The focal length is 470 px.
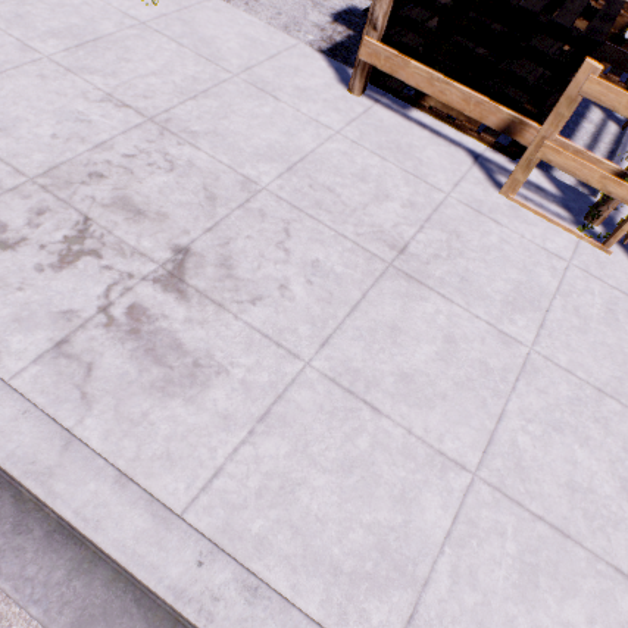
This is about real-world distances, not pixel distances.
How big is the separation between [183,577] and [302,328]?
1728 millimetres

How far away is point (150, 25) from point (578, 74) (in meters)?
4.23

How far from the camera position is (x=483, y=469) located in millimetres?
2873

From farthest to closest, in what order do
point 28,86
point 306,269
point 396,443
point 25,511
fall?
point 28,86, point 306,269, point 396,443, point 25,511

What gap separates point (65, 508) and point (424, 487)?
6.42 ft

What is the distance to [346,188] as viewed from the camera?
4.38 m

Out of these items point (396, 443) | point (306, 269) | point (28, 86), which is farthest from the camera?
point (28, 86)

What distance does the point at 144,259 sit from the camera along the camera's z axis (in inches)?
131

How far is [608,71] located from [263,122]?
625cm

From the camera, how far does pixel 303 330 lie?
325 cm

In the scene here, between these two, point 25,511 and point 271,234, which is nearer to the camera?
point 25,511

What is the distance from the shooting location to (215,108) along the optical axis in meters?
4.72

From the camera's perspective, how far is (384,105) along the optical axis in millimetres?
5478

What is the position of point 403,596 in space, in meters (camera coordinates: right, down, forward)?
(0.46, 1.46, 2.29)

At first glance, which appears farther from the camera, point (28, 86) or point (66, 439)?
point (28, 86)

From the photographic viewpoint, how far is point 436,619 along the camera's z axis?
88.6 inches

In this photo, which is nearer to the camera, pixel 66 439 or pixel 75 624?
pixel 75 624

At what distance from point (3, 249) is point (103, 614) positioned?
2.38m

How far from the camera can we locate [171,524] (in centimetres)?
223

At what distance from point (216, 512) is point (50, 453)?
919 mm

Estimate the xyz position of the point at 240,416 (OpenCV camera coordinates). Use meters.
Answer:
(-0.44, 0.62, 2.73)

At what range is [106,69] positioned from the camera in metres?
4.71

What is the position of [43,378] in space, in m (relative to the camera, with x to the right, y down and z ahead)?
(-1.55, 0.38, 2.60)
